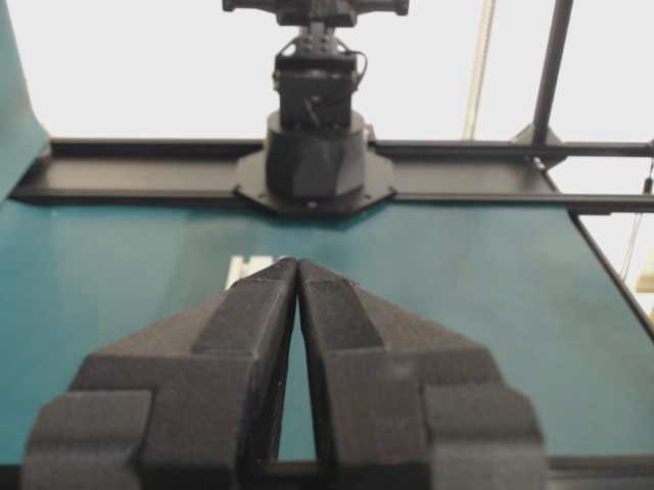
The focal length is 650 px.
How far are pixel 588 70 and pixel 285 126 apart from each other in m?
0.65

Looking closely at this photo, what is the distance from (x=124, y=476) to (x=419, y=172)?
3.177 ft

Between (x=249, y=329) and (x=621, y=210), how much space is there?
36.09 inches

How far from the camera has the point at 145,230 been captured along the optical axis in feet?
2.74

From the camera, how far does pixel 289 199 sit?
871 millimetres

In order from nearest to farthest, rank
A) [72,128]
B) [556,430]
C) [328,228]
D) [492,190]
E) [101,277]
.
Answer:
[556,430], [101,277], [328,228], [492,190], [72,128]

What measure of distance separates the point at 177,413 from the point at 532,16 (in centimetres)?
115.0

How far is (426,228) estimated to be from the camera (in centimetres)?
85.5

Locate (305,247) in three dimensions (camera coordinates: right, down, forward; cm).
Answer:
(-1.3, 0.8, 80.3)

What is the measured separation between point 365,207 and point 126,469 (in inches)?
31.53

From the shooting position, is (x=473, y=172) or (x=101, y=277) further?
(x=473, y=172)

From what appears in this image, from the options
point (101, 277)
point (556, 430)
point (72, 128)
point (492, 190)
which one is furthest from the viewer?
point (72, 128)

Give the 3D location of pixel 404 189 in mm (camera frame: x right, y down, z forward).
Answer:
(131, -76, 963)

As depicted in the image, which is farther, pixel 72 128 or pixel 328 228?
pixel 72 128

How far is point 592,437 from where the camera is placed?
546 mm

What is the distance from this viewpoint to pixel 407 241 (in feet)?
2.70

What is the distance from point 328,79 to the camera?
2.535 feet

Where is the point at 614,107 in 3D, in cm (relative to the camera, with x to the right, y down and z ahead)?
(55.3, -24.7, 119.8)

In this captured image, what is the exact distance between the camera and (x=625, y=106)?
1.20 m

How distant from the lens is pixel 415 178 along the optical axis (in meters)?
1.00

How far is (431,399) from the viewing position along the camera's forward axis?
0.09 meters

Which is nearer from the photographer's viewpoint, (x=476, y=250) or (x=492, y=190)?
(x=476, y=250)

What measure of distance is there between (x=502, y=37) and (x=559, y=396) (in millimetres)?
728
